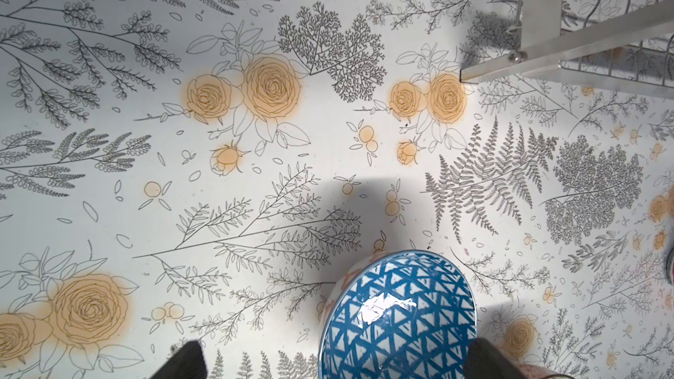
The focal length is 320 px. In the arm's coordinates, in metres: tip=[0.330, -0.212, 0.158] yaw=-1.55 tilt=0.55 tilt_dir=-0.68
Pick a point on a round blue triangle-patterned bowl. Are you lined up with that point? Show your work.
Round blue triangle-patterned bowl: pixel (400, 329)
Where the gripper would land: (260, 239)
Error right in the image ~ 0.107 m
Error up in the image ~ -0.076 m
Image right, in the arm's axes = (cos(yaw), sin(yaw)) = (cos(-1.55), sin(-1.55)) = (0.021, -1.000)
Image up, in the arm's axes = (-sin(yaw), cos(yaw)) = (1.000, 0.021)
Move = error right * image right + error up * image up = 0.107 * (0.021, -1.000) + (-0.076) * (1.000, 0.021) = (-0.074, -0.109) m
New position = tip + move = (0.330, -0.212) + (-0.074, -0.109) = (0.256, -0.321) m
Distance to move = sqrt((-0.074)**2 + (-0.109)**2) = 0.132 m
Lined up (within 0.02 m)? 0.132 >= 0.02, so no
